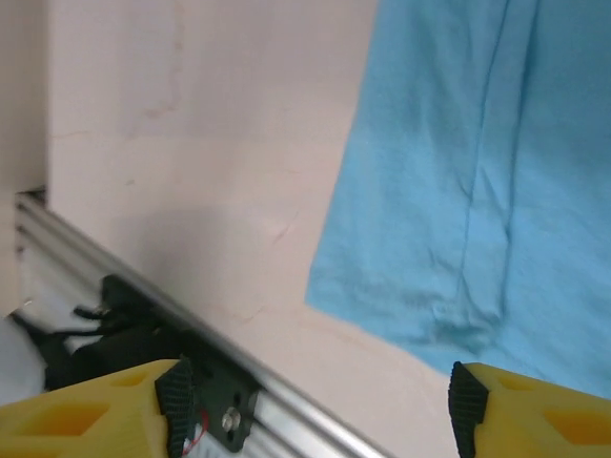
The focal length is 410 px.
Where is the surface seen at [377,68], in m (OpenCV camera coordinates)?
(0.036, -0.080, 0.206)

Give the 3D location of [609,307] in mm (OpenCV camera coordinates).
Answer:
(123, 32, 162)

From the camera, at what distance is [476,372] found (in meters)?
0.082

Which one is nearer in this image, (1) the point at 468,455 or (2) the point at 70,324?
(1) the point at 468,455

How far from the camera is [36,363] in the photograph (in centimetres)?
25.4

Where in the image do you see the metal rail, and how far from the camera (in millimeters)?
(298, 429), 278 millimeters

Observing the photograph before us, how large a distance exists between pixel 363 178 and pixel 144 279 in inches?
9.33

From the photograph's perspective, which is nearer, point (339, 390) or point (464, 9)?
point (464, 9)

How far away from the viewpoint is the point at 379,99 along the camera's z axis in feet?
0.681

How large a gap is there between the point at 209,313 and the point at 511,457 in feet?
0.901

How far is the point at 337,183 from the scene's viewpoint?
0.759 feet

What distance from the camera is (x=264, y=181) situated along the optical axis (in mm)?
264

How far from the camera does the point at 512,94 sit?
0.562 feet

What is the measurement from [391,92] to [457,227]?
73mm

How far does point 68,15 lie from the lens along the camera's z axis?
379 millimetres

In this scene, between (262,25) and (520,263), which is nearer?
(520,263)

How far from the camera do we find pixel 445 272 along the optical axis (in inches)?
7.93

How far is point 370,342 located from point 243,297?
0.332 ft
